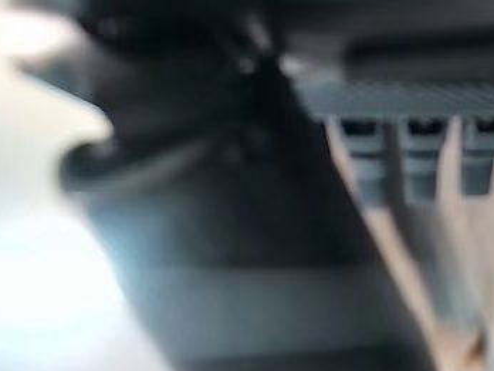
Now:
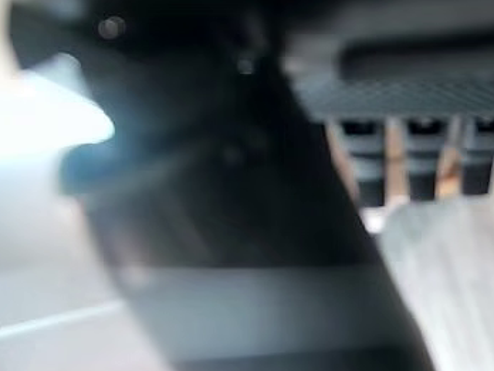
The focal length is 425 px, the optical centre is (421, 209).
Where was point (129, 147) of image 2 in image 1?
moved
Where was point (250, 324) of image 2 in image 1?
moved
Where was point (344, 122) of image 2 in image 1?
on the gripper
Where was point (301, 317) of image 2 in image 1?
moved
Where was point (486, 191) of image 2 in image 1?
on the gripper
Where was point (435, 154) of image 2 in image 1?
on the gripper
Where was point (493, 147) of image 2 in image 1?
on the gripper
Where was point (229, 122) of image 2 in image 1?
on the gripper
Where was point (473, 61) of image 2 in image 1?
on the gripper
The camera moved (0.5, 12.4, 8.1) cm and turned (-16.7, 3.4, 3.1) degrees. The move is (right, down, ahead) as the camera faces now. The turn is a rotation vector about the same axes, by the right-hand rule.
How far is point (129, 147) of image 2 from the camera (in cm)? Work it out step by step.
In image 1: it moved, so can't triangulate
Estimated depth ≈ 6.0 cm
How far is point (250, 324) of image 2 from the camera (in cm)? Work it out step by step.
In image 1: it moved, so can't triangulate
Estimated depth ≈ 6.7 cm
